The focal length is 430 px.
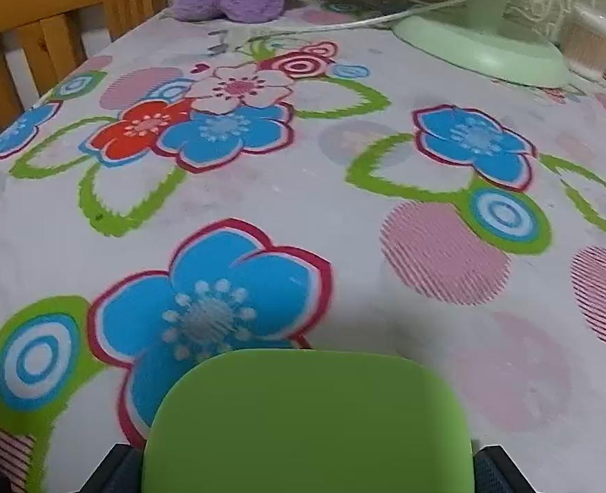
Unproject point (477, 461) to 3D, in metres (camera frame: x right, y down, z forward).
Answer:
(0.048, 0.056, 0.097)

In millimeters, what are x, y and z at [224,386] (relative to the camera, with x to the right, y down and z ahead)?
(-22, 38, 112)

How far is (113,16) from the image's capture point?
1.445 ft

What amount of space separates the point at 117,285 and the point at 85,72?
0.848 ft

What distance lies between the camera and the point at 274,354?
0.392 ft

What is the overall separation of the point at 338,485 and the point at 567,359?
9.8cm

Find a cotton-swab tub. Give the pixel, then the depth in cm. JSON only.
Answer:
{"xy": [589, 41], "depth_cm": 33.0}

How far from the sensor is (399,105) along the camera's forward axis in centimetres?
24.8

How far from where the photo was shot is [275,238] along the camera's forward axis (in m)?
0.166

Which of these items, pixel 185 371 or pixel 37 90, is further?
pixel 37 90

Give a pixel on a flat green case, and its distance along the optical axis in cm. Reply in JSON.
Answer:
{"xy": [306, 483], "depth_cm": 9.3}

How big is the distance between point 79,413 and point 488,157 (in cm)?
22.4

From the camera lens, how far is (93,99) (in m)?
0.267

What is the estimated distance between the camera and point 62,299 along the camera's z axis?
14.6 cm

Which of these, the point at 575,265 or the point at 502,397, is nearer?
the point at 502,397

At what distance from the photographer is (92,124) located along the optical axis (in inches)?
9.48

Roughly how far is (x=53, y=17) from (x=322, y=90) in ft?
1.487

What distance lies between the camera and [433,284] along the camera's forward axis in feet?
0.498

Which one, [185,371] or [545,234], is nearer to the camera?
[185,371]
